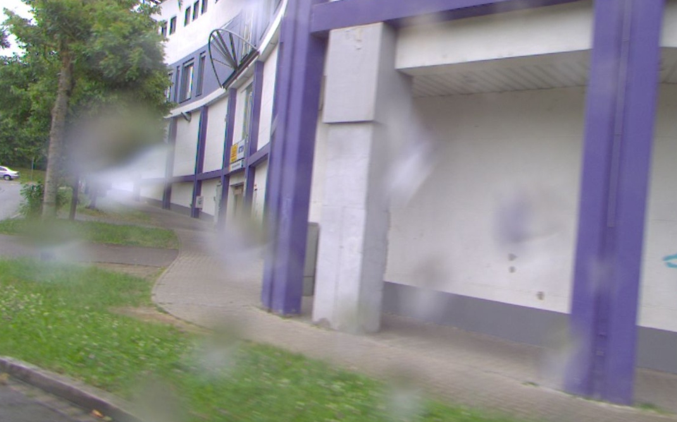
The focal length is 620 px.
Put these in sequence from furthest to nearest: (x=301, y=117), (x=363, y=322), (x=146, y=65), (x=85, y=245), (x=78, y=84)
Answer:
1. (x=85, y=245)
2. (x=78, y=84)
3. (x=146, y=65)
4. (x=301, y=117)
5. (x=363, y=322)

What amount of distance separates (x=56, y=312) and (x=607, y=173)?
6056 millimetres

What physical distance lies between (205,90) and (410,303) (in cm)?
3562

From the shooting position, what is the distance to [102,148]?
89.1 ft

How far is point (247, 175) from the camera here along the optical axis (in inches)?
1206

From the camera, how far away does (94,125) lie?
24.1 metres

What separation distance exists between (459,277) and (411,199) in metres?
1.61

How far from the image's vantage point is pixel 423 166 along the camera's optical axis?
10.5 m

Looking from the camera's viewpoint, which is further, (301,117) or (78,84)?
(78,84)

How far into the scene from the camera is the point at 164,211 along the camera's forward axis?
48.4 meters

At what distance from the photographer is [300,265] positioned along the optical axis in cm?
936

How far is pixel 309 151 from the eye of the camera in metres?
9.43

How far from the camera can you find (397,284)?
34.8ft

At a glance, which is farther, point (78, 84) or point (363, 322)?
point (78, 84)

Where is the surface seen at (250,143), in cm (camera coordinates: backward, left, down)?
(-3033, 396, -302)

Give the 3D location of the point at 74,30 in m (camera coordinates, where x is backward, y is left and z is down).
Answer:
(-11.54, 4.37, -2.92)

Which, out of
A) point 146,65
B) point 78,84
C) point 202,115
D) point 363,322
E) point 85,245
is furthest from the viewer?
point 202,115

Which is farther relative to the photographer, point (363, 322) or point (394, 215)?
point (394, 215)

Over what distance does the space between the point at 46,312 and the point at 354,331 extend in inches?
139

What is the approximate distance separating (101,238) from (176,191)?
84.6 ft

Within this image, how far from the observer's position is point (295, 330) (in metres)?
8.34

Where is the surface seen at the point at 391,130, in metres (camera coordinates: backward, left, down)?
(-8.74, -0.75, -1.08)

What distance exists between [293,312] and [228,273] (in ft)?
19.3
